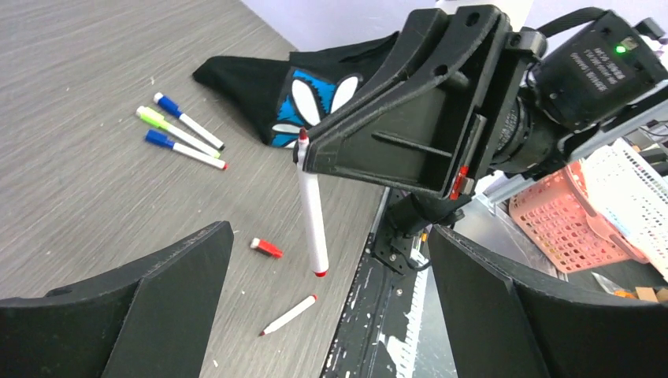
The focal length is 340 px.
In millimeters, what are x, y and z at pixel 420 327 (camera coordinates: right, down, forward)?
(132, 209, 517)

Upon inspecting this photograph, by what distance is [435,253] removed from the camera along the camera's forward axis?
5.50 inches

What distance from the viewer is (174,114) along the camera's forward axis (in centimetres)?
45.9

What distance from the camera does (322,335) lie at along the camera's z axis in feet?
1.384

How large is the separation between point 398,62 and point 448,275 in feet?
0.385

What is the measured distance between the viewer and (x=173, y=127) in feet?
1.454

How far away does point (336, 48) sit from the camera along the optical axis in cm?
54.2

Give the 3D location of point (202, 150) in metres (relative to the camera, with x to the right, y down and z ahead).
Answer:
(-0.175, -0.055, 0.455)

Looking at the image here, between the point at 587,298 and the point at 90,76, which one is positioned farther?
the point at 90,76

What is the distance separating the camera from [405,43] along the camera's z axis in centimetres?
19.1

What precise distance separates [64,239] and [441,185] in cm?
34.8

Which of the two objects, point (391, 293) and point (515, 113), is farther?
point (391, 293)

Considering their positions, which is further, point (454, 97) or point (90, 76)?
point (90, 76)

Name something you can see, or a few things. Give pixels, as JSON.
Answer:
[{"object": "pen", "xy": [311, 213]}]

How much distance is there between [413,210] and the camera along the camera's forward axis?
556mm

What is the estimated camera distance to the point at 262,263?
0.428m

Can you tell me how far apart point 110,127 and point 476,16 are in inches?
16.23

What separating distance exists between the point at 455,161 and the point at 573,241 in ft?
2.701
